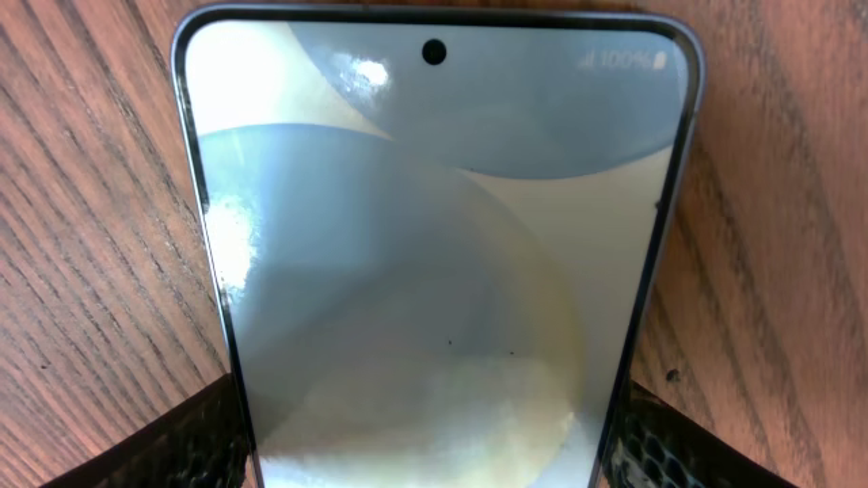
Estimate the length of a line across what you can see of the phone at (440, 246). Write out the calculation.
Real span ≈ 7.4 cm
Opposite edges: (208, 246), (659, 246)
Span in the image = 659 − 208 = 451 px
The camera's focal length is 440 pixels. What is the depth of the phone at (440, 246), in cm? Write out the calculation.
Depth = focal length × real span / span in the image = 440 × 7.4 / 451 = 7.2 cm
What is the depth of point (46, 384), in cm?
9.8
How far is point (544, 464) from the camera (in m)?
0.09
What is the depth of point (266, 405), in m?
0.09
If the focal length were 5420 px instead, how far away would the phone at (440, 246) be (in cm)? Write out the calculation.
Depth = focal length × real span / span in the image = 5420 × 7.4 / 451 = 88.9 cm
